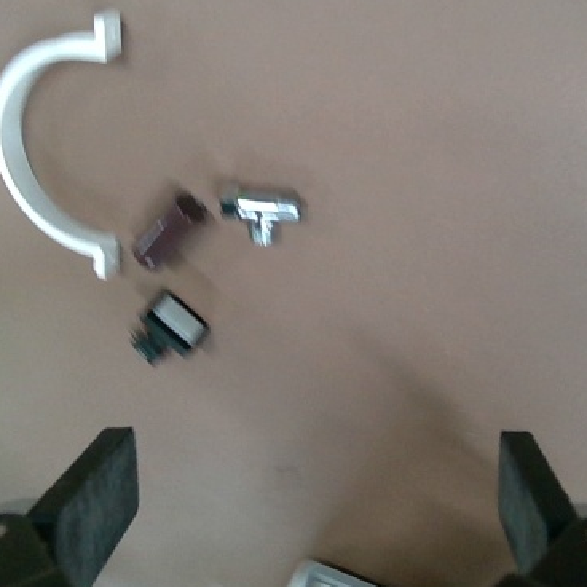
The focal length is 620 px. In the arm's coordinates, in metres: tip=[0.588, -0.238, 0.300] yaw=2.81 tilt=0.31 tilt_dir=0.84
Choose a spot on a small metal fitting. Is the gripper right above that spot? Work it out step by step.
Small metal fitting: pixel (263, 209)
Going straight down, the gripper lands at: (392, 166)
Error right in the picture ≈ -0.093 m
Error up in the picture ≈ -0.031 m
Picture right, in the arm's axes = (cos(yaw), sin(yaw)) = (cos(2.81), sin(2.81)) = (-0.946, 0.326)
Picture up, in the arm's axes = (-sin(yaw), cos(yaw)) = (-0.326, -0.946)
Move = error right × picture right + error up × picture up = -0.093 × (-0.946, 0.326) + (-0.031) × (-0.326, -0.946) = (0.098, -0.001) m
Goal = tip + move = (0.588, -0.238) + (0.098, -0.001) = (0.686, -0.239) m
Distance to move = √(0.098² + (-0.001)²) = 0.098 m
Lined up (within 0.02 m)? 0.098 ≥ 0.02, so no
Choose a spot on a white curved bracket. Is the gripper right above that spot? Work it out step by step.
White curved bracket: pixel (101, 45)
Going straight down, the gripper lands at: (392, 166)
Error right in the picture ≈ -0.197 m
Error up in the picture ≈ 0.087 m
Picture right, in the arm's axes = (cos(yaw), sin(yaw)) = (cos(2.81), sin(2.81)) = (-0.946, 0.326)
Picture up, in the arm's axes = (-sin(yaw), cos(yaw)) = (-0.326, -0.946)
Move = error right × picture right + error up × picture up = -0.197 × (-0.946, 0.326) + 0.087 × (-0.326, -0.946) = (0.158, -0.147) m
Goal = tip + move = (0.588, -0.238) + (0.158, -0.147) = (0.746, -0.385) m
Distance to move = √(0.158² + (-0.147)²) = 0.216 m
Lined up (within 0.02 m)? 0.216 ≥ 0.02, so no
